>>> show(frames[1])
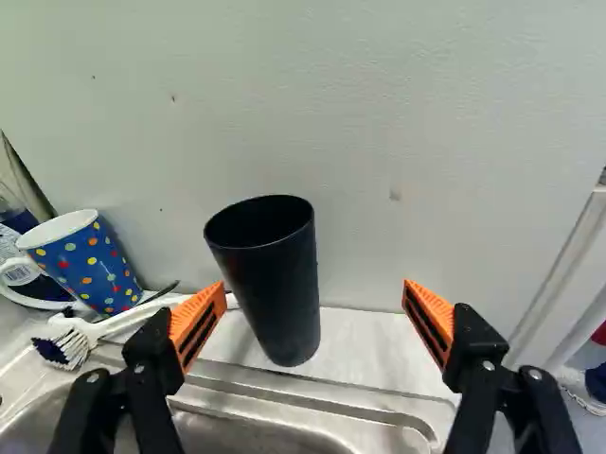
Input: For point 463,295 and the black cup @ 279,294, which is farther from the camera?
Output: Point 463,295.
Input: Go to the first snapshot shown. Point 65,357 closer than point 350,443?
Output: No.
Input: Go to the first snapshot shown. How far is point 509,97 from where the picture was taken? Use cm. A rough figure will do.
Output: 15 cm.
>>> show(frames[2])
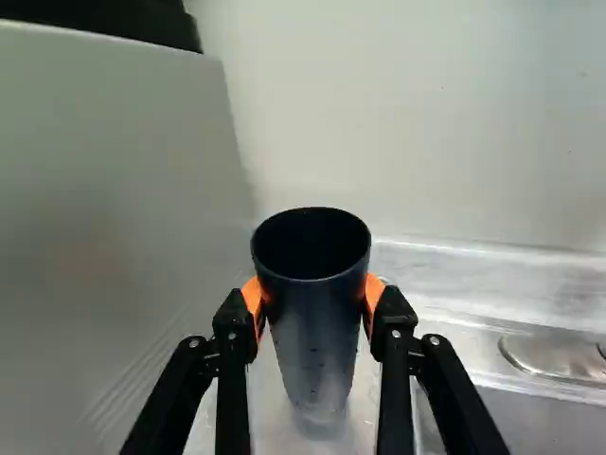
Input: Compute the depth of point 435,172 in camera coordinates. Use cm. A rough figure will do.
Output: 30 cm.
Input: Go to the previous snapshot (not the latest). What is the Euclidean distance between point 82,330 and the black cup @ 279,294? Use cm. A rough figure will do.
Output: 28 cm.
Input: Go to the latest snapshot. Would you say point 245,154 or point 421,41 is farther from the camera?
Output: Point 245,154.
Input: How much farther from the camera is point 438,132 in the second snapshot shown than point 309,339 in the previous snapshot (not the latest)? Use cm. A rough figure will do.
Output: 5 cm.
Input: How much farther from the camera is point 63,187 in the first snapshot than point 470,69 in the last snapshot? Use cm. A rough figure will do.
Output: 6 cm.
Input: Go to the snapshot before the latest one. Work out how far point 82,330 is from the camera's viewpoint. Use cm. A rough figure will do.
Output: 27 cm.
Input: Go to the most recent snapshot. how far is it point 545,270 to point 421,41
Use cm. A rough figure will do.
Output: 33 cm.
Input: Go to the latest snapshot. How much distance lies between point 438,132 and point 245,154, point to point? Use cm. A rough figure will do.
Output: 27 cm.
